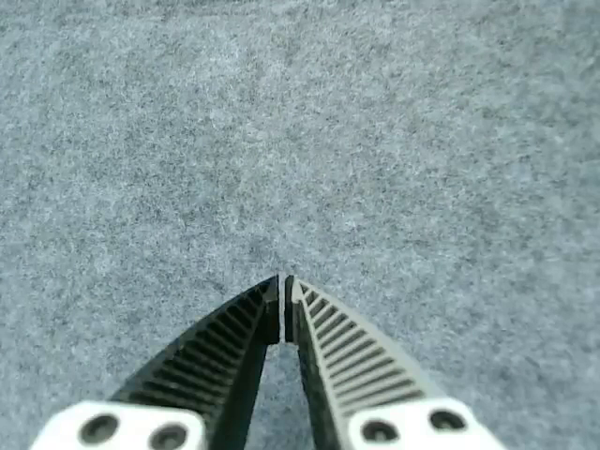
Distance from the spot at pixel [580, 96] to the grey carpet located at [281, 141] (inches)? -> 3.9
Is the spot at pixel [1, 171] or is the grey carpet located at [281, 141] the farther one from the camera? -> spot at pixel [1, 171]
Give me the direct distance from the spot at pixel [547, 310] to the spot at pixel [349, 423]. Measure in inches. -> 3.3
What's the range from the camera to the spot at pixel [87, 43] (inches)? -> 7.5
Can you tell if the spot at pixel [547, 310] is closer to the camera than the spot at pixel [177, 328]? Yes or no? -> yes
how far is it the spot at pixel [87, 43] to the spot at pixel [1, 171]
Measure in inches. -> 2.7
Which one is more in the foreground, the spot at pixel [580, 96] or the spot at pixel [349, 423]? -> spot at pixel [349, 423]
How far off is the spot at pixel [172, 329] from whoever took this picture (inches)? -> 6.2
